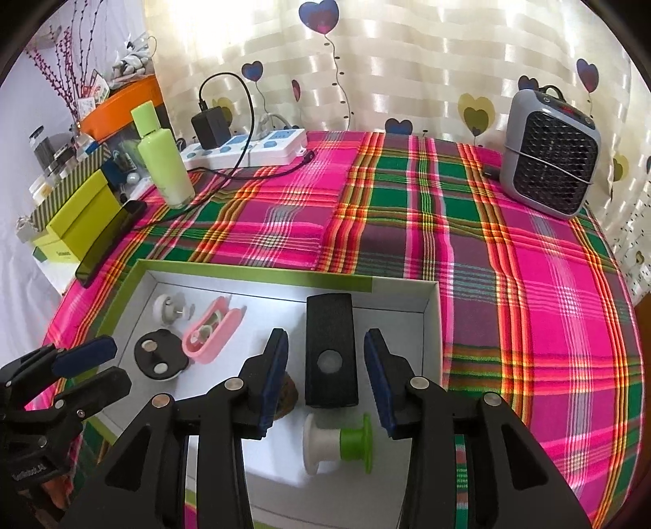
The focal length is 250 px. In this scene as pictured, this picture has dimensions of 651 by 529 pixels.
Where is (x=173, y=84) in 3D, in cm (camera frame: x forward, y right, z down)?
(33.7, -31.2, -39.1)

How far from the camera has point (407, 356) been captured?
0.459 ft

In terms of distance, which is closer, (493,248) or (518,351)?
(518,351)

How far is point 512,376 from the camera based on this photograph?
0.12 meters

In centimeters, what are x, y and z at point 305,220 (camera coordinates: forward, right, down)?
(22.8, -1.7, -4.8)

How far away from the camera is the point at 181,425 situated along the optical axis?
6.1cm

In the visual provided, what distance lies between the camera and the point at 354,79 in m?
0.31

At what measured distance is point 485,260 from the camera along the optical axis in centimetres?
17.5

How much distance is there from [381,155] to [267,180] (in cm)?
15.1

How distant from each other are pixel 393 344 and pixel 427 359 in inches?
1.01

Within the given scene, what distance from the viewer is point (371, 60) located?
0.27 m

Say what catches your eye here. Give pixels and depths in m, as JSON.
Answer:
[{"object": "plaid cloth", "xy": [407, 227], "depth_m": 0.207}, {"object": "tray", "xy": [260, 274], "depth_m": 0.156}, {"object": "white-and-green spool", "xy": [337, 443], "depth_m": 0.096}, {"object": "white knob", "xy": [169, 309], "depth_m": 0.167}, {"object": "pink case", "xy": [212, 335], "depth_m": 0.148}, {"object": "black disc", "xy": [161, 359], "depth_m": 0.141}]

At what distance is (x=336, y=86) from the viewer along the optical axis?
0.33 m

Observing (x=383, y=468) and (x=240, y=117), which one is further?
(x=240, y=117)

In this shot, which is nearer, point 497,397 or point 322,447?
point 497,397

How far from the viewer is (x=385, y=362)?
90 mm

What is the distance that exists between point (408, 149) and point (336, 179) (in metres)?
0.13

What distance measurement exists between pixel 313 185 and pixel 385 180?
81mm
